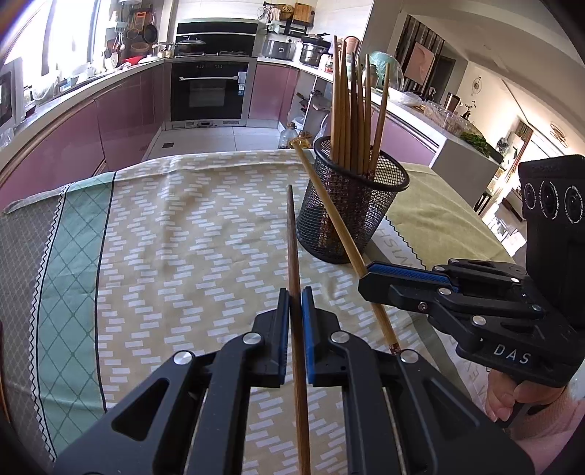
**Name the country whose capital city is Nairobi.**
Nairobi is the capital of Kenya.

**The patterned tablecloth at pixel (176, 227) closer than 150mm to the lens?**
no

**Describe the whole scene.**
A black gripper reaches over a table covered with a patterned cloth, where a black mesh basket holds several thin wooden sticks. Another black device comes in from the right, with a hand near it and a lighter stick leaning against the basket. Behind the table is a kitchen with purple cabinets, a built-in oven and light countertops.

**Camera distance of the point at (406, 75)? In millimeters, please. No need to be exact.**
It's roughly 2469mm from the lens.

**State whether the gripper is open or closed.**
The gripper is closed, or very nearly so, with its two black jaws close together.

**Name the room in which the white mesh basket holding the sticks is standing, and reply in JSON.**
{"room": "kitchen", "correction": "The mesh basket holding the sticks is black, not white."}

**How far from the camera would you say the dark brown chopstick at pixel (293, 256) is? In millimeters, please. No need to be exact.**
It's 142mm away.

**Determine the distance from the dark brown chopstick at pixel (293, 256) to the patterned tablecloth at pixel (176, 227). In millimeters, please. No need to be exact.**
They're about 135mm apart.

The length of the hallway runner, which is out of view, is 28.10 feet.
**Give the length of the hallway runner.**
28.10 feet

